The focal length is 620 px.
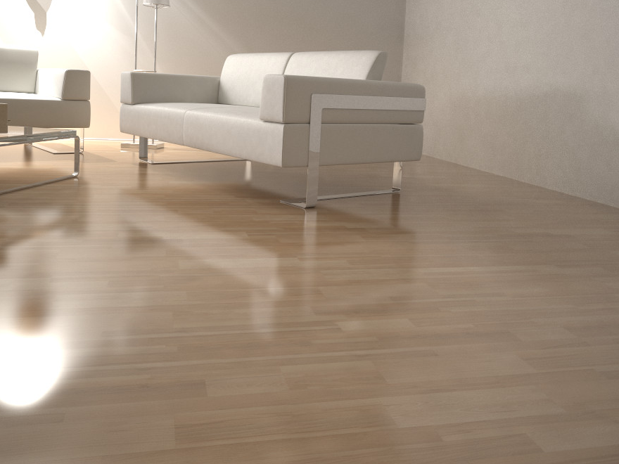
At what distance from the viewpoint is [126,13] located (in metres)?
5.06

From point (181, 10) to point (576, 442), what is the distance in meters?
4.96

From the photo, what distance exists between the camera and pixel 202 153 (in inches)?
181

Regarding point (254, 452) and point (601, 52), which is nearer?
point (254, 452)

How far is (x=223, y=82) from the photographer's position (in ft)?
13.2

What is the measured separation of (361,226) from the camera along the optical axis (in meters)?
2.42

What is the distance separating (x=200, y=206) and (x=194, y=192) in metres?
0.33

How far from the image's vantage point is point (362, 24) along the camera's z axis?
18.2 feet

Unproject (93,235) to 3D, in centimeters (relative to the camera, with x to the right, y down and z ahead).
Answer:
(-72, 1, 209)

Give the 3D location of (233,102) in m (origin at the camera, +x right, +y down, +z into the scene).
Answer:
(-0.49, -0.84, 3.92)

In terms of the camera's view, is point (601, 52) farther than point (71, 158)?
No

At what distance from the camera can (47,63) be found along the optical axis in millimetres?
5012

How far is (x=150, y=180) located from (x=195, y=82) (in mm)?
1003

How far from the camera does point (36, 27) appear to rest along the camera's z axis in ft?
16.2

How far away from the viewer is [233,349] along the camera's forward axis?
1.27 meters

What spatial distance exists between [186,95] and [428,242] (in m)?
2.30

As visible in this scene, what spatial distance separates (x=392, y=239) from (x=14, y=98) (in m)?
2.80

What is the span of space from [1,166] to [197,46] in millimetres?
2315

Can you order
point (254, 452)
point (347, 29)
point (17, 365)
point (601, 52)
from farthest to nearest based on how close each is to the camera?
point (347, 29) > point (601, 52) > point (17, 365) > point (254, 452)

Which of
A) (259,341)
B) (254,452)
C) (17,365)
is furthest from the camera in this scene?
(259,341)

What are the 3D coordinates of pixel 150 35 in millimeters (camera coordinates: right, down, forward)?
(-1374, -1690, 5148)

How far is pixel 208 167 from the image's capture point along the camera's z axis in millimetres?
3857

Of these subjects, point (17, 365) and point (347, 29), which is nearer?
point (17, 365)
